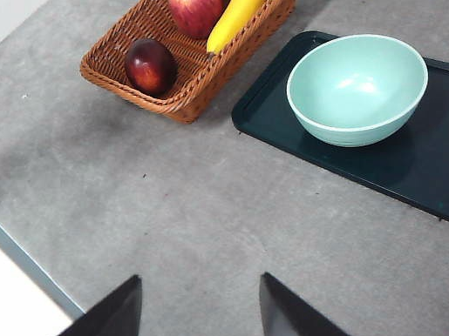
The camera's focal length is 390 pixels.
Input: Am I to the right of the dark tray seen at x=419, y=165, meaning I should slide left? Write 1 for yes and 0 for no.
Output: 0
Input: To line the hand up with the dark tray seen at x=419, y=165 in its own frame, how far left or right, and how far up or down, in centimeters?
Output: The gripper should go 19.8 cm to the right and 3.4 cm down.
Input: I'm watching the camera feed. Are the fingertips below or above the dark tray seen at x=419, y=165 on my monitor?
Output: The fingertips appear below the dark tray seen at x=419, y=165 in the image.
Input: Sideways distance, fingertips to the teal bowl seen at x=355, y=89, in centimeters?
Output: That's 16.2 cm to the right.
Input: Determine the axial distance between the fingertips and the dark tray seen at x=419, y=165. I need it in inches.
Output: Roughly 9.3 in ahead of the tips.
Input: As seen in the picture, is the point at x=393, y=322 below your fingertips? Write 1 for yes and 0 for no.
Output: 1.
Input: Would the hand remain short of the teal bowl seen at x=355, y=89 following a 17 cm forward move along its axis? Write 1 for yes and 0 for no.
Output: 1
